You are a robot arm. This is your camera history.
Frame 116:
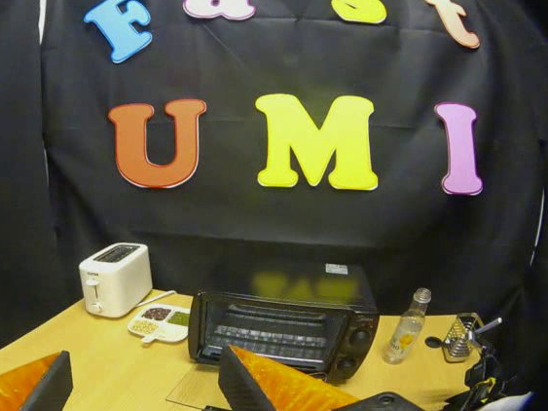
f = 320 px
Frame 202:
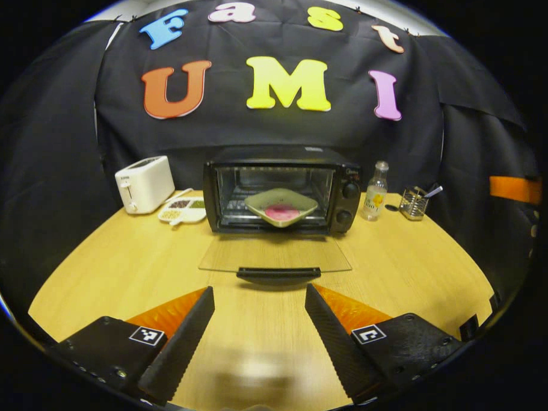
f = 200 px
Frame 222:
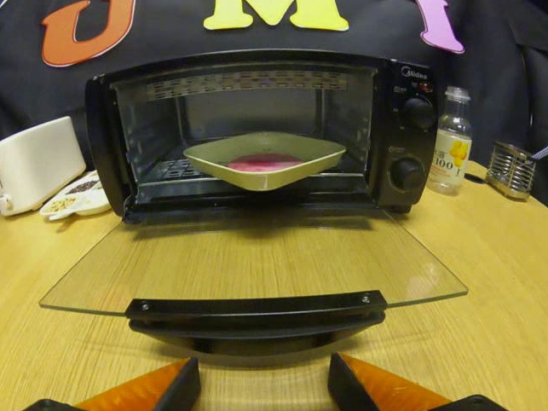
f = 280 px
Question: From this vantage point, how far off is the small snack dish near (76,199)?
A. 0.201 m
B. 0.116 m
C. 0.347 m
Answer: C.

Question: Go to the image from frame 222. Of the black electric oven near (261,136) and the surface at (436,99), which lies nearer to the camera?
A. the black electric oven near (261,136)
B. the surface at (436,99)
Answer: B.

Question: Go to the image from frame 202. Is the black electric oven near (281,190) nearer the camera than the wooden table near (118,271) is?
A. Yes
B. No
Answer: B.

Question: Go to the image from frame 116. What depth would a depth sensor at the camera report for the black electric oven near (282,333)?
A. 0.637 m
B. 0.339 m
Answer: A.

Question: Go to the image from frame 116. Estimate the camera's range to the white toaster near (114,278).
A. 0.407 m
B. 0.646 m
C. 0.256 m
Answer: B.

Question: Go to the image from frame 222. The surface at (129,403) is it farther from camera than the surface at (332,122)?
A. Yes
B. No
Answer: B.

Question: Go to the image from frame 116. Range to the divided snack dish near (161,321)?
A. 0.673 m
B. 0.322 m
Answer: A.

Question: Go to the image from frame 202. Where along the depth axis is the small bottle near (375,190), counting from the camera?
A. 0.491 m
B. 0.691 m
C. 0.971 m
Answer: A.

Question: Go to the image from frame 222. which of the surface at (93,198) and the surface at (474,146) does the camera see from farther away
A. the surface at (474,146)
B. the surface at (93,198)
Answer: A.

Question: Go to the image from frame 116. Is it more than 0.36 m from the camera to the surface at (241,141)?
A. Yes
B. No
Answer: A.

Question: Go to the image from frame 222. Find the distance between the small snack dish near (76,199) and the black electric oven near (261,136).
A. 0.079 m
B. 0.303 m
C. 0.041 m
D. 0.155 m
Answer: B.

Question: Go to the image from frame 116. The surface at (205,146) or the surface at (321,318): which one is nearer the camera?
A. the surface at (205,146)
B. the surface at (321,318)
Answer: B.

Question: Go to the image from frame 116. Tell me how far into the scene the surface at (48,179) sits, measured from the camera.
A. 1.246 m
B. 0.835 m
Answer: B.

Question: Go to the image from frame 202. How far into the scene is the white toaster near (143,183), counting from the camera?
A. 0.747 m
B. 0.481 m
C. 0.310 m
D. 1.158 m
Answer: B.

